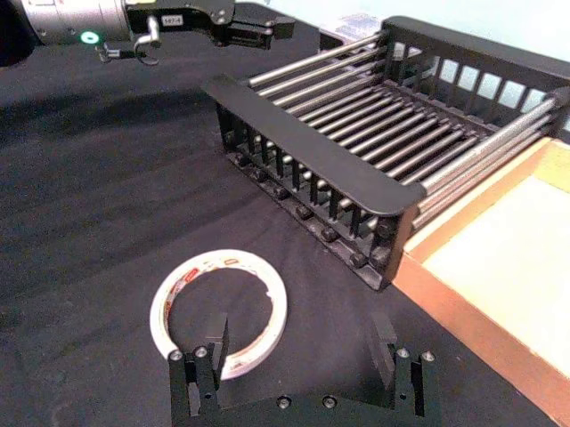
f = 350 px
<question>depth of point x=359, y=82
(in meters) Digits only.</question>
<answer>0.423</answer>
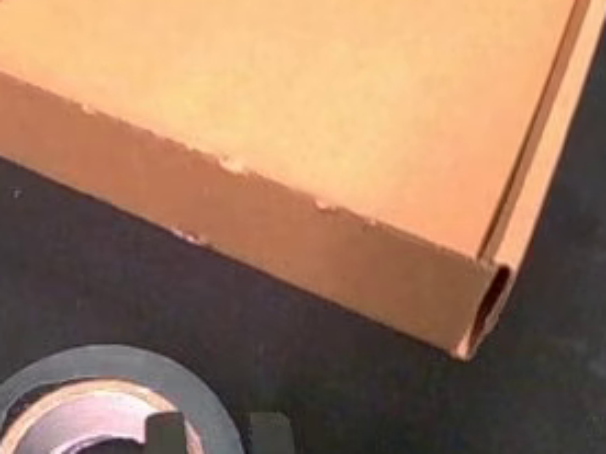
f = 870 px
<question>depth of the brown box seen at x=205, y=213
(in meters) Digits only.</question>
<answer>0.234</answer>
